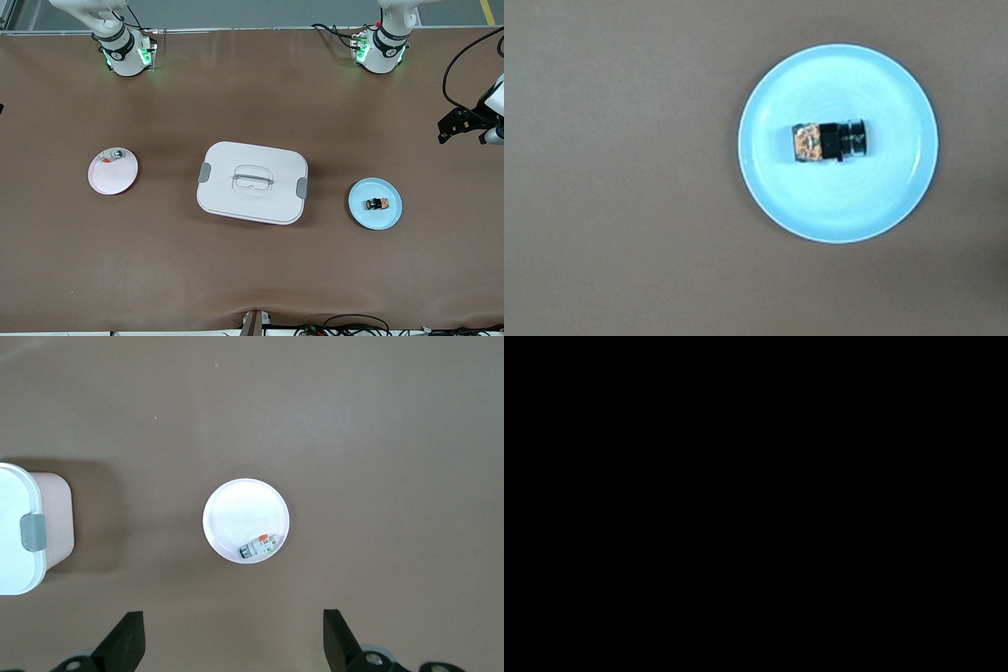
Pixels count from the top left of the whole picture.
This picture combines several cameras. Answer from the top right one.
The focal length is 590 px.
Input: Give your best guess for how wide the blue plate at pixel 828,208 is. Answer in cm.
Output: It's about 18.6 centimetres across.
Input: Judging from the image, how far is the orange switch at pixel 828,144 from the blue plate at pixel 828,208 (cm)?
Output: My estimate is 7.0 centimetres.
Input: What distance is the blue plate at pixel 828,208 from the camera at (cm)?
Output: Close to 56.7 centimetres.
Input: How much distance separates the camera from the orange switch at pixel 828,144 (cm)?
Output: Its depth is about 53.3 centimetres.
